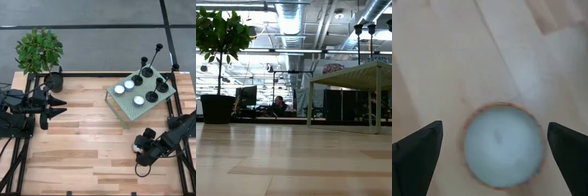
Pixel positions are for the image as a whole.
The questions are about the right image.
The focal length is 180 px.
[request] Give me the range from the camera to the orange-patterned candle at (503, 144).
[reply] 13.1 centimeters
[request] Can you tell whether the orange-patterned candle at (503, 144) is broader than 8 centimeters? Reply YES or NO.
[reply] NO
